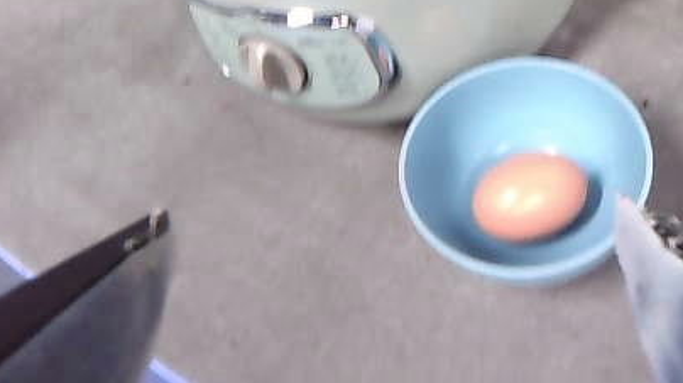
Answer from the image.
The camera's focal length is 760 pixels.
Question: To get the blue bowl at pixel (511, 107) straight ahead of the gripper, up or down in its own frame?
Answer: down

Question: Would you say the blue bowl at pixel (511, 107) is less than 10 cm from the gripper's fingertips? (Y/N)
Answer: N

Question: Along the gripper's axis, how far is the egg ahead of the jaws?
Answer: 21.1 cm

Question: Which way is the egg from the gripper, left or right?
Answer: right

